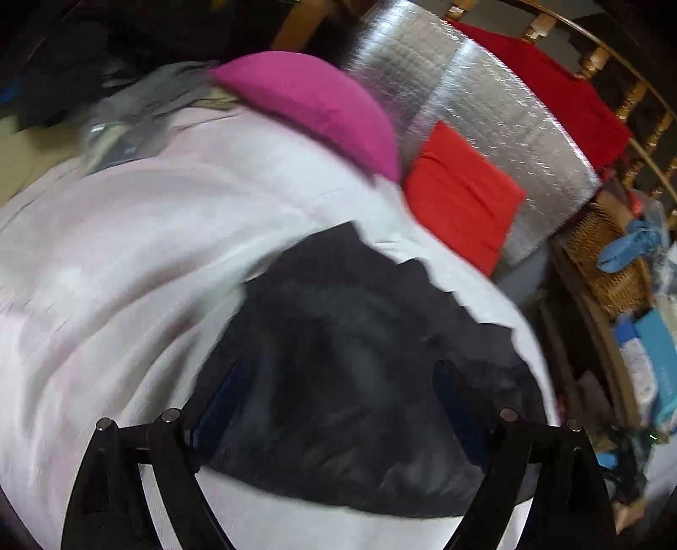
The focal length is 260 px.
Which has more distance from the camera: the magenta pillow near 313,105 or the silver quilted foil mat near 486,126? The silver quilted foil mat.
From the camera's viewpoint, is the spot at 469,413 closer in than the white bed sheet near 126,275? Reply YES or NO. YES.
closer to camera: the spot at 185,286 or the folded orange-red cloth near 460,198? The spot at 185,286.
